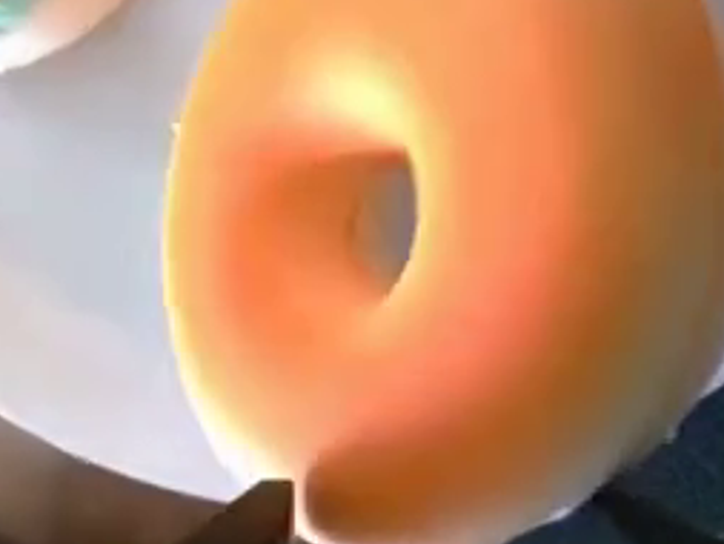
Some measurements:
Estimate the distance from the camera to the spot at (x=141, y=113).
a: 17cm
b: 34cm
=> a: 17cm
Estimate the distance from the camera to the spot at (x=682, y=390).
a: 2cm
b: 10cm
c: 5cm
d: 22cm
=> b: 10cm
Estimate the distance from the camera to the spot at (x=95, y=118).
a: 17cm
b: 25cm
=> a: 17cm
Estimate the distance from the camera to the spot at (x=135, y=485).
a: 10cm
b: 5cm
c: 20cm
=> c: 20cm
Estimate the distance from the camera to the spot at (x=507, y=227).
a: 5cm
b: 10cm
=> b: 10cm
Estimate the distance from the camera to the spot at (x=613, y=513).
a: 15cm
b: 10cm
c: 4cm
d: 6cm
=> b: 10cm
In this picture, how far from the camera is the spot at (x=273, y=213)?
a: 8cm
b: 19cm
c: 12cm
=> c: 12cm
